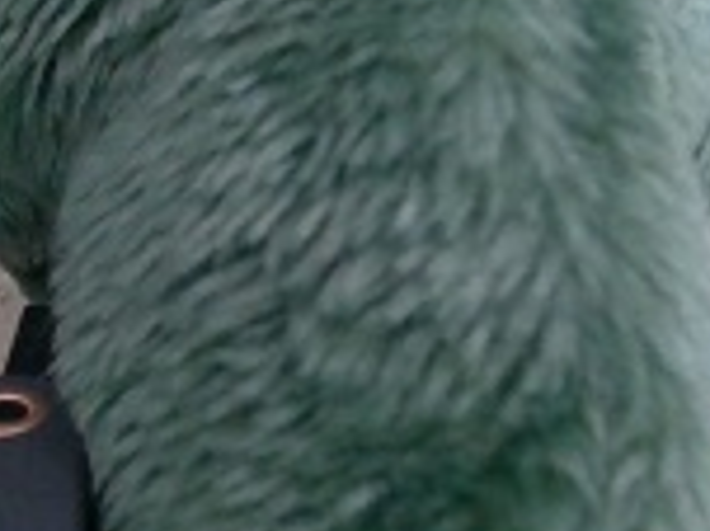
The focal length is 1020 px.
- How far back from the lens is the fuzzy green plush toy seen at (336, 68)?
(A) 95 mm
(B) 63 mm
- B
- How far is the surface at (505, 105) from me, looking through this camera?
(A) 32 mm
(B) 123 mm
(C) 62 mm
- C
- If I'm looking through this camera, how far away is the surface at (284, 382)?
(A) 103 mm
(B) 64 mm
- B
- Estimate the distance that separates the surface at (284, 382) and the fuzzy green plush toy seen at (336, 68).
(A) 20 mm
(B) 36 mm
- A
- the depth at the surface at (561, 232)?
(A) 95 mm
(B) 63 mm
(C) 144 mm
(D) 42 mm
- B
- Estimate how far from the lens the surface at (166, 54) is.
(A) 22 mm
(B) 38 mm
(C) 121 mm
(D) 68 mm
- D
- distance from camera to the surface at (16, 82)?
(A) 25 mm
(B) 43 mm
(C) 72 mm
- C
